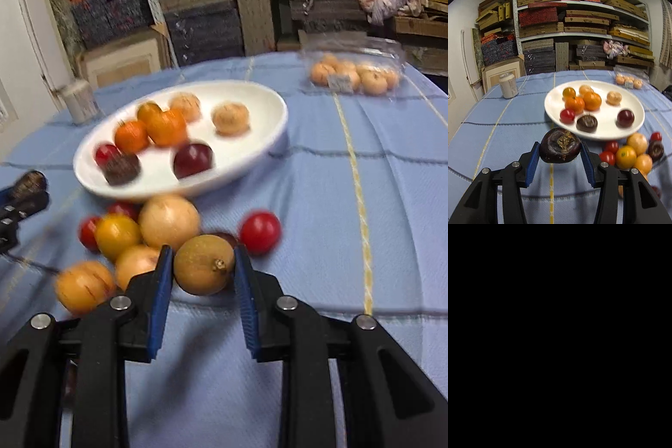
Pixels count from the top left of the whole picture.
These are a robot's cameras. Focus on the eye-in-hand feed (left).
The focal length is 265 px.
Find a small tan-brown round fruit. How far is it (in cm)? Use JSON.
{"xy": [203, 264], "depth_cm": 12.2}
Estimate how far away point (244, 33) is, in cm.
118.0
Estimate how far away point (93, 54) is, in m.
1.368
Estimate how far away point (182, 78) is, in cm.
56.3
